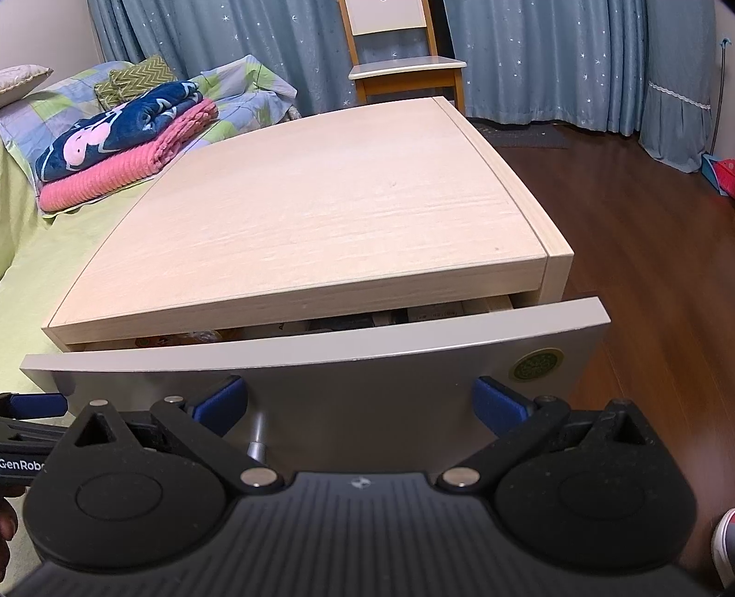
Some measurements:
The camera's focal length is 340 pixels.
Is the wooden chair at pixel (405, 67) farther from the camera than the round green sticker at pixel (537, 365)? Yes.
